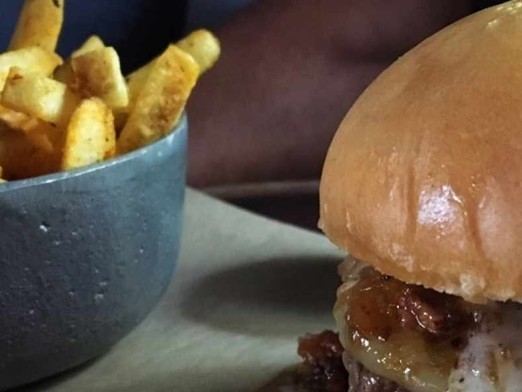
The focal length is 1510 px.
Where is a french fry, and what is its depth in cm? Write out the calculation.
Location: (159, 99)
Edge pixels: (126, 152), (187, 53)
Span in pixels = √((187 - 126)² + (152 - 53)²) = 116 px
Actual span ≈ 3.1 cm
Depth = focal length · actual span / span in pixels = 1510 · 3.1 / 116 = 40.4 cm
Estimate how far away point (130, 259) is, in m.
0.41
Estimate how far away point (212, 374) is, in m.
0.42
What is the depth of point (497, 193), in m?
0.30
